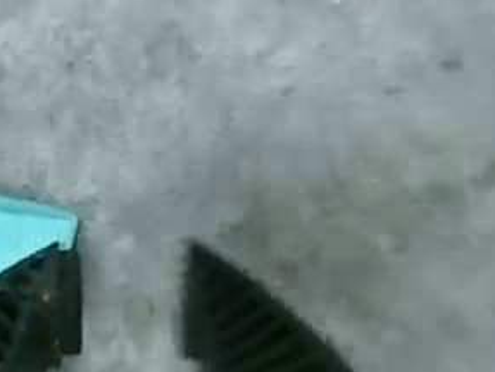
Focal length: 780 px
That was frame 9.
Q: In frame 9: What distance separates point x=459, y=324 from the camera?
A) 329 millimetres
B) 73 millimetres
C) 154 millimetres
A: C) 154 millimetres
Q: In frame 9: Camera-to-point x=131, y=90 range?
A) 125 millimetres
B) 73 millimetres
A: A) 125 millimetres
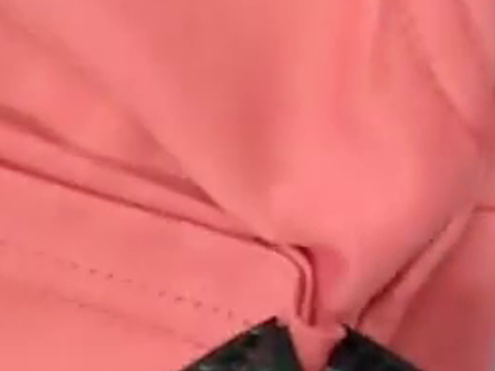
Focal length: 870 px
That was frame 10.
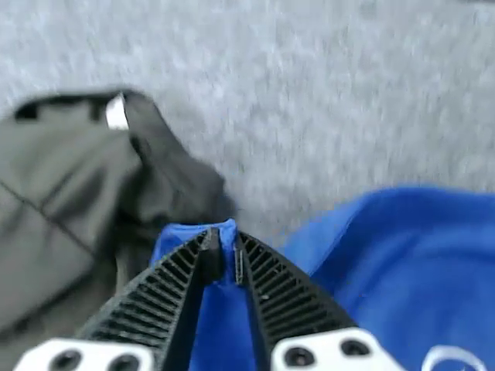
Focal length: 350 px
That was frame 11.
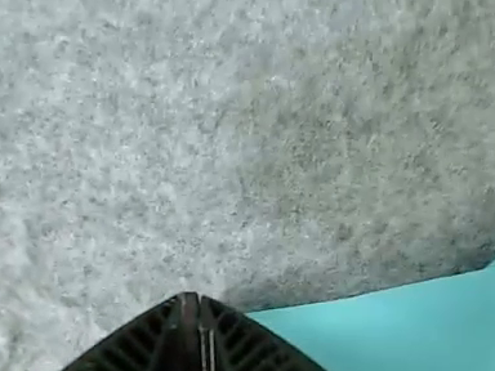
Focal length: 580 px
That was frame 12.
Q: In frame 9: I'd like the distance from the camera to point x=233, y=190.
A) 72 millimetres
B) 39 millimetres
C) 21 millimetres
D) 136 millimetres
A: D) 136 millimetres
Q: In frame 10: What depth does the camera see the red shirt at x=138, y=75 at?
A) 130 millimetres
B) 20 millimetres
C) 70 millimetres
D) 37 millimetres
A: A) 130 millimetres
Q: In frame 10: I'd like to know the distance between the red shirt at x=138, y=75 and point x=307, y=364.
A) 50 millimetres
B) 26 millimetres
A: A) 50 millimetres
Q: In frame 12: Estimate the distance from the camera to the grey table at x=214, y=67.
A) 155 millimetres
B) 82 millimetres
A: A) 155 millimetres
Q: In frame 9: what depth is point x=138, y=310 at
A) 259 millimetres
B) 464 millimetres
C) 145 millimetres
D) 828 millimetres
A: C) 145 millimetres
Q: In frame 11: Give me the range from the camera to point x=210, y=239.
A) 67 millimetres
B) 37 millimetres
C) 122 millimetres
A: C) 122 millimetres
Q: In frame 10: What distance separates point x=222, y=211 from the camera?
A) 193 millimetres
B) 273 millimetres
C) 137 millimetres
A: C) 137 millimetres
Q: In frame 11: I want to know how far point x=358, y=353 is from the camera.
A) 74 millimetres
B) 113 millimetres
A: A) 74 millimetres
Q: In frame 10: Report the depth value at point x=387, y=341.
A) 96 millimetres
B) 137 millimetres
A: B) 137 millimetres
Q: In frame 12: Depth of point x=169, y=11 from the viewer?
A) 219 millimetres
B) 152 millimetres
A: B) 152 millimetres
